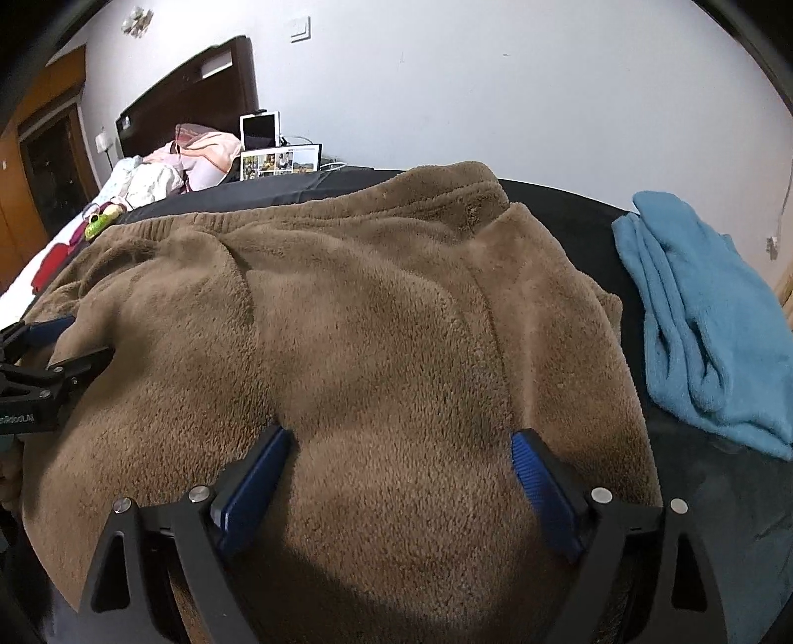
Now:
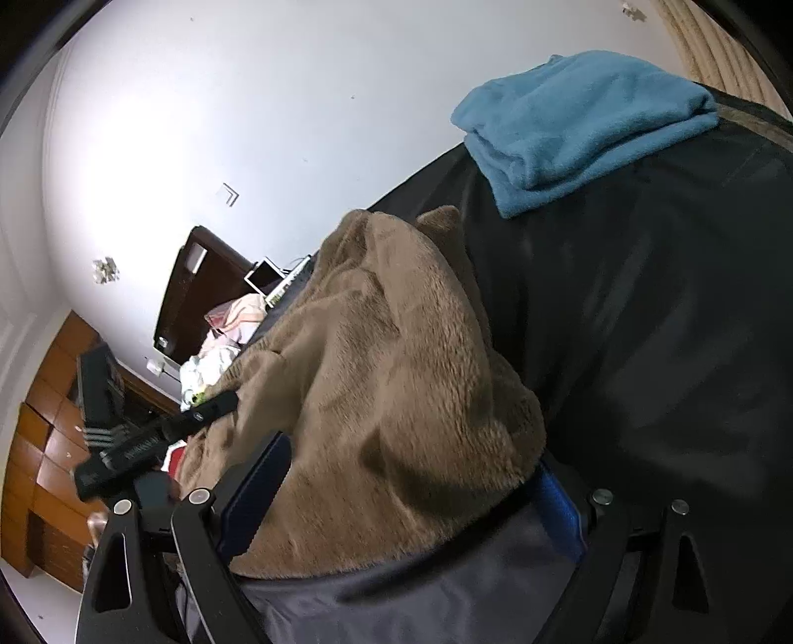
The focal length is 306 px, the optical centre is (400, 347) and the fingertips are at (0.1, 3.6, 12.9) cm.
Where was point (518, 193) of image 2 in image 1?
[685, 398]
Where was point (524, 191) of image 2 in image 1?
[691, 404]
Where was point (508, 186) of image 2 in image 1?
[684, 378]
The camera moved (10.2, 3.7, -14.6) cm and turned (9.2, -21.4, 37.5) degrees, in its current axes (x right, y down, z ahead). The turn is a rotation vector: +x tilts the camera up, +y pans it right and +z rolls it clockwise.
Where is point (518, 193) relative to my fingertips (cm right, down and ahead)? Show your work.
Match in image 1: (685, 398)
Lens distortion: too large to triangulate
Estimated depth: about 20.3 cm
Right of the camera: about 9.1 cm
Down from the camera: about -12.0 cm
Offset = (right, down, depth) - fingertips = (9.1, -12.0, 20.3) - (0.1, 3.6, 12.9) = (9.0, -15.6, 7.4) cm
Between the fingers? no
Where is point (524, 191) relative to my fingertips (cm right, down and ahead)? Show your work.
Match in image 1: (691, 404)
Lens distortion: too large to triangulate
Estimated depth: about 19.9 cm
Right of the camera: about 9.5 cm
Down from the camera: about -12.0 cm
Offset = (right, down, depth) - fingertips = (9.5, -12.0, 19.9) - (0.1, 3.6, 12.9) = (9.4, -15.6, 7.0) cm
Between the fingers? no
